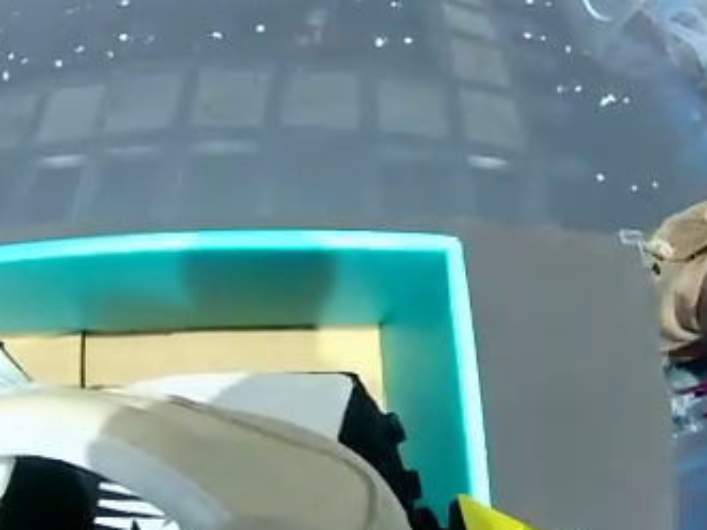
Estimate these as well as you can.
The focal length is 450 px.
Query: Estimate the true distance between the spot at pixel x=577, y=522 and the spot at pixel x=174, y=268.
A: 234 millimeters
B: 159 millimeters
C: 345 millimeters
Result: C
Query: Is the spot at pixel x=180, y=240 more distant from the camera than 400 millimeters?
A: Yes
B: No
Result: B
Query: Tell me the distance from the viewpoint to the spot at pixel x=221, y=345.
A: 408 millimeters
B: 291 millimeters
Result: B
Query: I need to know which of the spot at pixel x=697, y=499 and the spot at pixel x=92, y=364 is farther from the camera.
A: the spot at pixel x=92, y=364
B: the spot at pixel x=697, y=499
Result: B
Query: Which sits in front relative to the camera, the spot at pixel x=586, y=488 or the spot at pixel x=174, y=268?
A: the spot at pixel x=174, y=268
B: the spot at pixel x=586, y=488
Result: A
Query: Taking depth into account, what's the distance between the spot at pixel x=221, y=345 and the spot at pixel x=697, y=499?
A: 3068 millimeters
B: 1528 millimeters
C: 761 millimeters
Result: B
